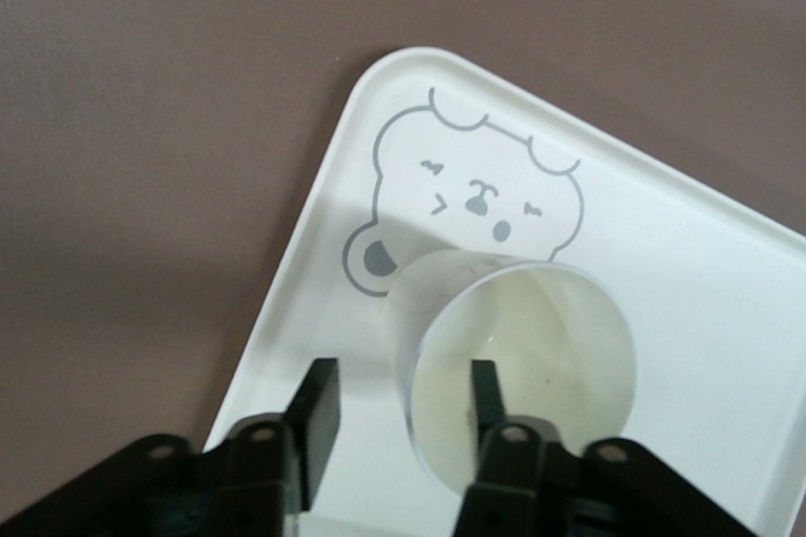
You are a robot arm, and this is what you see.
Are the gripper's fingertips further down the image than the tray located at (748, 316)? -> Yes.
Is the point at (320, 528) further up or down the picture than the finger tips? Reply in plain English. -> In the picture, the point at (320, 528) appears further down.
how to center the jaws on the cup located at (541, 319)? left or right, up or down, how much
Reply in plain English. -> Just 2.1 inches to the right and 0.4 inches up.
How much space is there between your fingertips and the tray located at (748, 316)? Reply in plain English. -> It's 8.4 inches.
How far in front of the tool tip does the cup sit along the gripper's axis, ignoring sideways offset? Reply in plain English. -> 2.3 inches along the approach axis.
